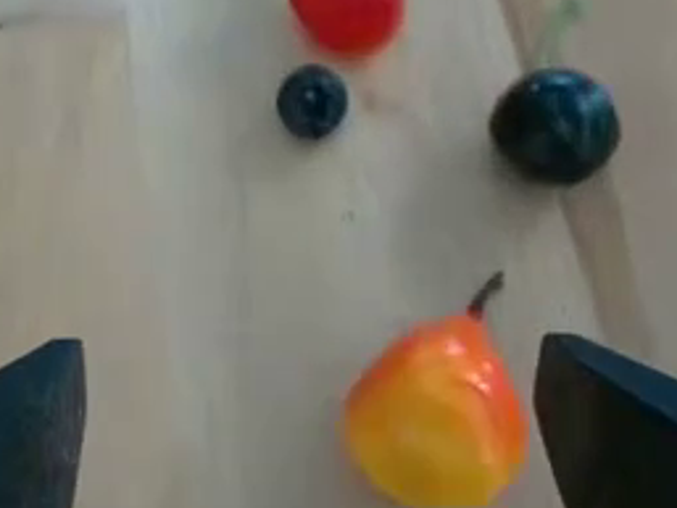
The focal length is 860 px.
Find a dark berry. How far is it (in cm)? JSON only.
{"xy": [559, 125], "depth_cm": 16.6}
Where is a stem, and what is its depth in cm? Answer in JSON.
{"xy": [488, 293], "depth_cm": 17.5}
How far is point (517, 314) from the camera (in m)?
0.173
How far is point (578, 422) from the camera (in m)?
0.097
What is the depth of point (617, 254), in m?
0.177
